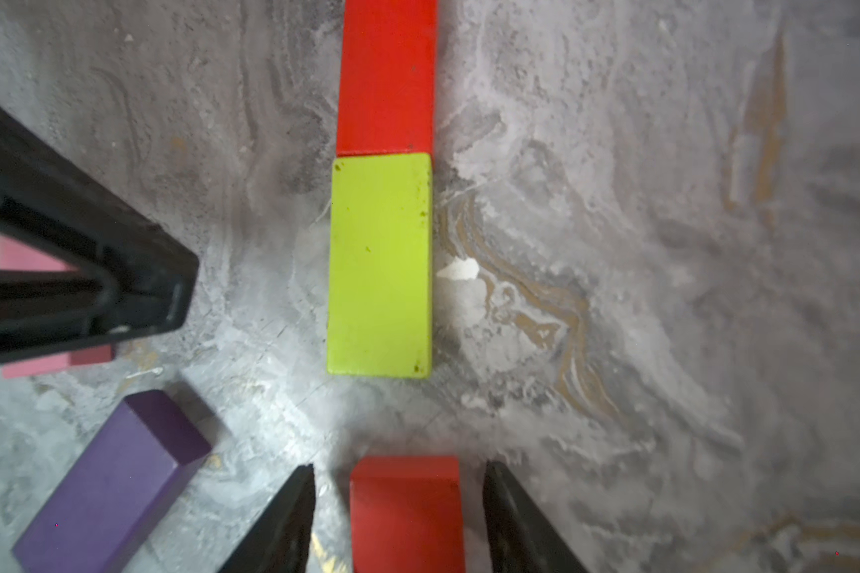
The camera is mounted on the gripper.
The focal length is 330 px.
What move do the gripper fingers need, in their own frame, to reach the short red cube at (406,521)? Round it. 0.00 m right, 0.00 m down, 0.01 m back.
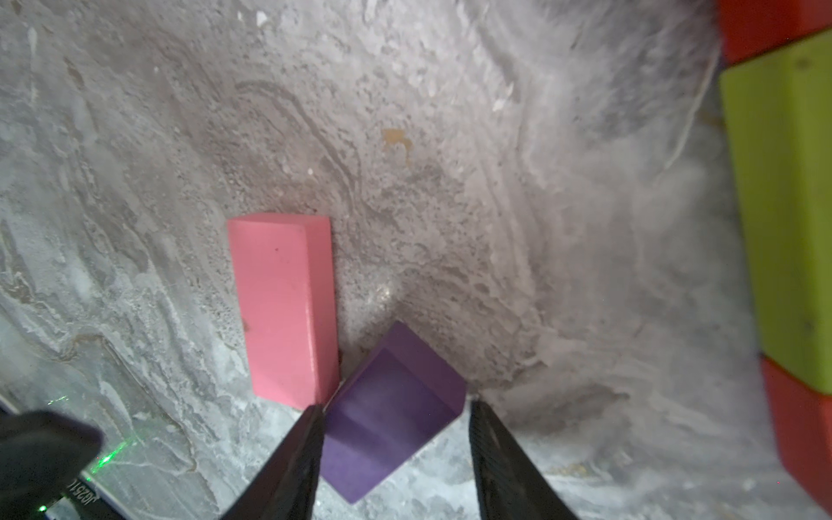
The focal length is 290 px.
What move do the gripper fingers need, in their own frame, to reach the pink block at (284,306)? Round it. 0.04 m left, 0.04 m up, 0.01 m forward.
